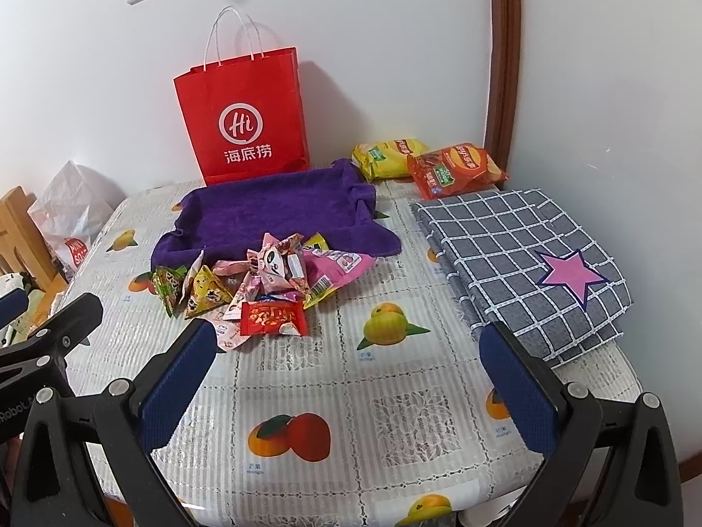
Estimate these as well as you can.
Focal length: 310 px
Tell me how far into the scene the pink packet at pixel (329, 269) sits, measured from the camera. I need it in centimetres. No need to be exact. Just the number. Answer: 38
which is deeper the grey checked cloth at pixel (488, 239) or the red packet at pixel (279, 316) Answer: grey checked cloth
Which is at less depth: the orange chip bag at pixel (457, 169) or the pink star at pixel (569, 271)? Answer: pink star
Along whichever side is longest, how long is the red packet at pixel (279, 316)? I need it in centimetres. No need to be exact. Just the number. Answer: 8
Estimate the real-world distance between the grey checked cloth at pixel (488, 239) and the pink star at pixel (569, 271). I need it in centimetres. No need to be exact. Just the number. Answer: 14
